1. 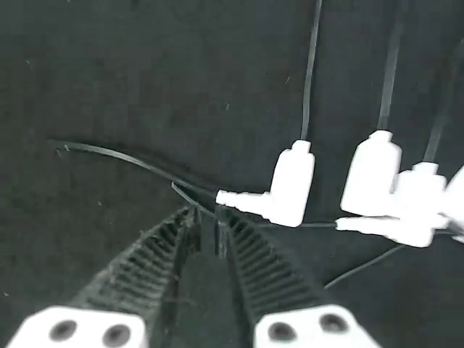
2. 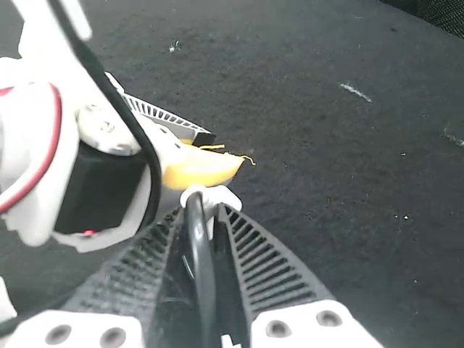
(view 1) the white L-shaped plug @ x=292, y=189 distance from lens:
225 mm
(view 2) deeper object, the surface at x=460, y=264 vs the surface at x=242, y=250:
the surface at x=460, y=264
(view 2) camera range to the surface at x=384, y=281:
208 mm
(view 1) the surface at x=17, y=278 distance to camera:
256 mm
